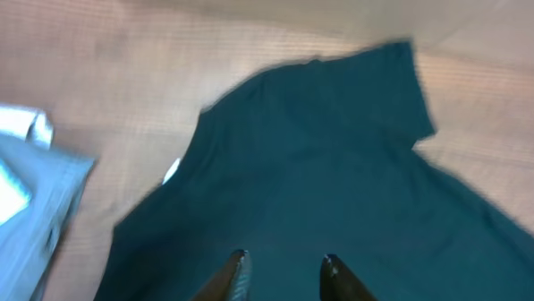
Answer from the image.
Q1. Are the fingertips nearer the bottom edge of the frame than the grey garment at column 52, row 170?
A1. Yes.

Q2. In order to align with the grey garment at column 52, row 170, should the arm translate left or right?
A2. Left.

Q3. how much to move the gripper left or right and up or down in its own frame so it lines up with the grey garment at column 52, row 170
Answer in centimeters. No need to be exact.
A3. 23 centimeters to the left, then 6 centimeters down.

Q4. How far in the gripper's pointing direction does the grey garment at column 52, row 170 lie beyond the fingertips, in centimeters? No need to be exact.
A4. 18 centimeters.

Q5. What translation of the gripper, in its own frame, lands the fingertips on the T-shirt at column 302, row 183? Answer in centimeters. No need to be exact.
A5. 2 centimeters to the right, then 12 centimeters down, then 27 centimeters forward.

